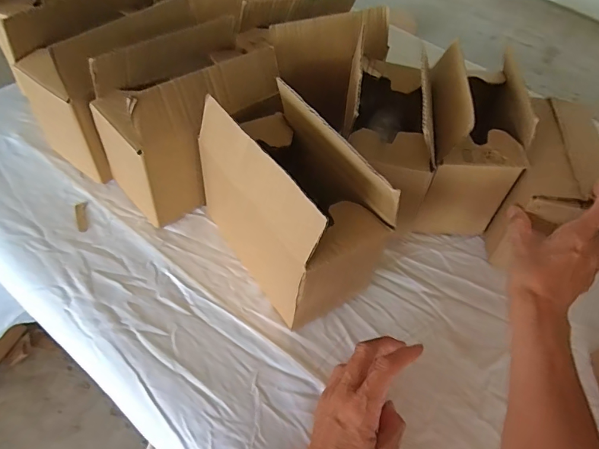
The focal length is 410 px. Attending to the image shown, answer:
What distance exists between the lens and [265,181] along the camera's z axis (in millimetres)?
330

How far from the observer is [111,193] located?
48.9 cm

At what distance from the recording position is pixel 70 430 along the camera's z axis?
0.90 metres

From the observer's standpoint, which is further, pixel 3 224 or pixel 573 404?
pixel 3 224

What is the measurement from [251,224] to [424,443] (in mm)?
249

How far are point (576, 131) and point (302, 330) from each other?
372 mm

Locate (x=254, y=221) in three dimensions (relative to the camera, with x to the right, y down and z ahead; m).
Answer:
(-0.042, -0.002, 0.375)

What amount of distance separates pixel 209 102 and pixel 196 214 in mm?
165

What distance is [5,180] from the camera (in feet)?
1.62

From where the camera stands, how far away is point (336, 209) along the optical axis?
14.22 inches

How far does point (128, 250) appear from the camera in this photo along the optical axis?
0.45 metres

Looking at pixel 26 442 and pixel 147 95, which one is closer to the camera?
pixel 147 95

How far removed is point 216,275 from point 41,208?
227 mm

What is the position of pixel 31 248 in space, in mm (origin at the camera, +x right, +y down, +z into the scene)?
(-286, 26, 434)

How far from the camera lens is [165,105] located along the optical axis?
371 mm

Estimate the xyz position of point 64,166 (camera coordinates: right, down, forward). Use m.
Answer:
(-0.292, -0.073, 0.506)

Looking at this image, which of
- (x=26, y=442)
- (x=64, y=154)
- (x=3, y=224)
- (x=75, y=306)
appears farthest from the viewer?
(x=26, y=442)

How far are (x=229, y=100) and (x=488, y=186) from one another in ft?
0.95

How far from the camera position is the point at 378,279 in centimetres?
45.6

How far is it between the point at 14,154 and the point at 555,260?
0.62 m

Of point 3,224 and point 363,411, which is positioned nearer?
point 363,411

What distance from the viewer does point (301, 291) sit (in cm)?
33.4

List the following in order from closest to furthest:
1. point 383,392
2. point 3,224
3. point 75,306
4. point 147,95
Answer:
point 383,392 → point 147,95 → point 75,306 → point 3,224
